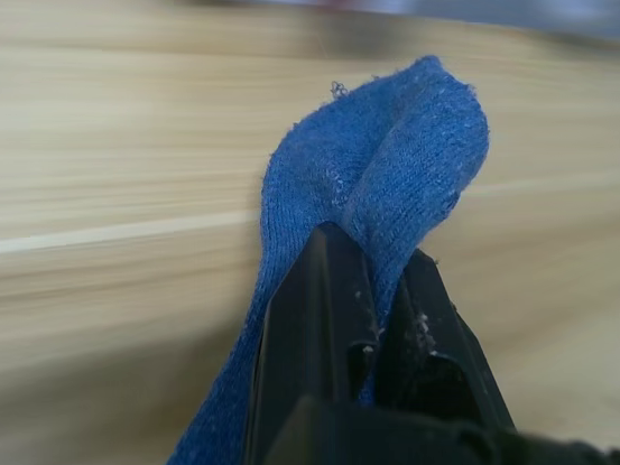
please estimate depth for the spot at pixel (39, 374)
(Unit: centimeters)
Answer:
Roughly 10.1 cm
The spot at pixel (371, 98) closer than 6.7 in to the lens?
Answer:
Yes
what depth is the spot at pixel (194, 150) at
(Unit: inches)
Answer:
Roughly 5.5 in
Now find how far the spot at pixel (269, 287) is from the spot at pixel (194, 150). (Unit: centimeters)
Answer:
Roughly 6.2 cm
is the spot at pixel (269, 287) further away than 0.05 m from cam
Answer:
Yes
